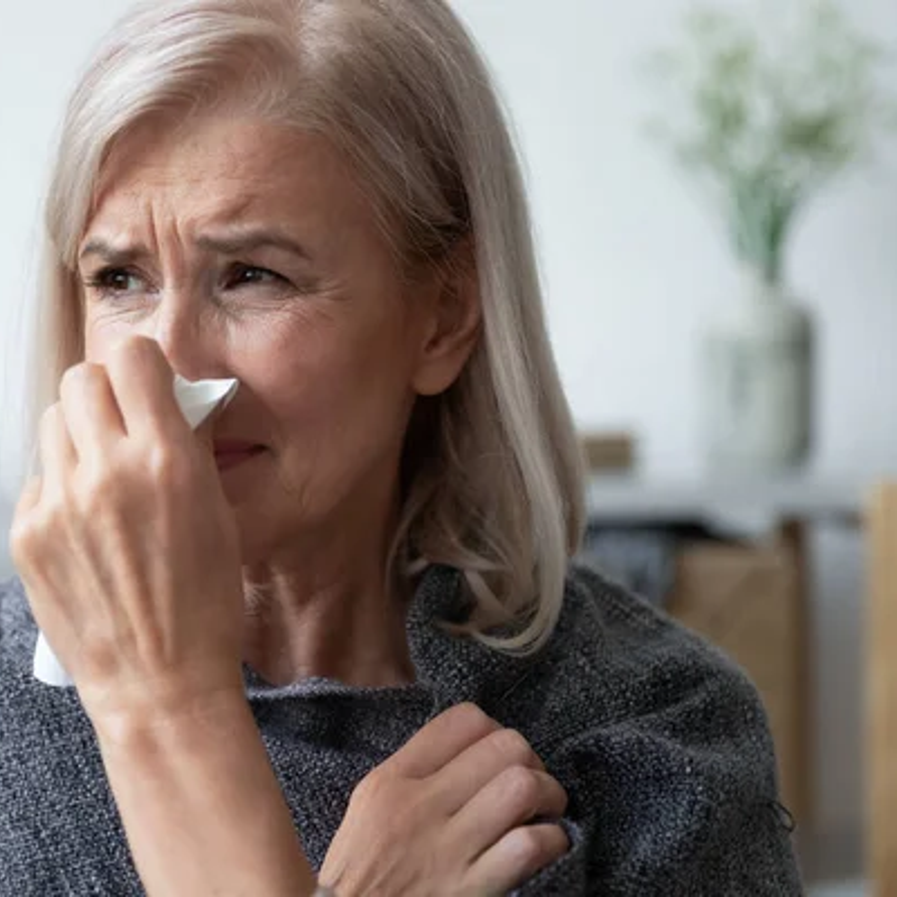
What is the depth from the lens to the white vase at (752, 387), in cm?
286.3
